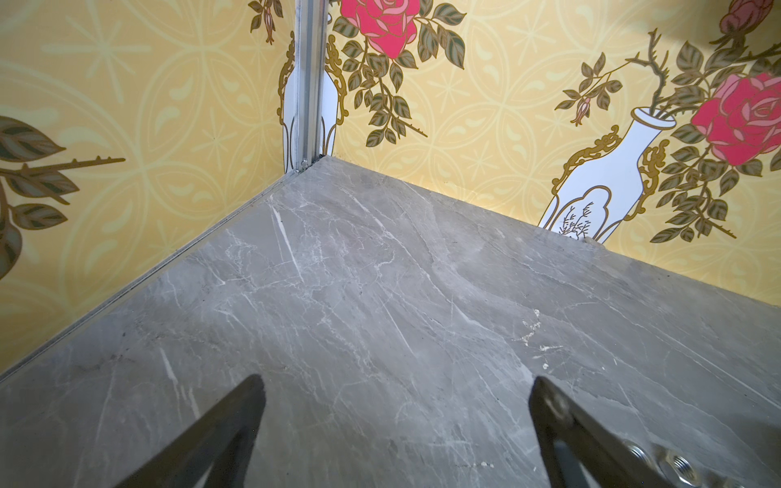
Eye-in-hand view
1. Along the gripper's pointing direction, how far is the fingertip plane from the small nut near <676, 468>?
1.9 inches
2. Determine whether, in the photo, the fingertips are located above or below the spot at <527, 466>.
Above
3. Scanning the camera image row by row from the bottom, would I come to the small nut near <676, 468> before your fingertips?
Yes
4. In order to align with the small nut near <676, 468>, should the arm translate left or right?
Right
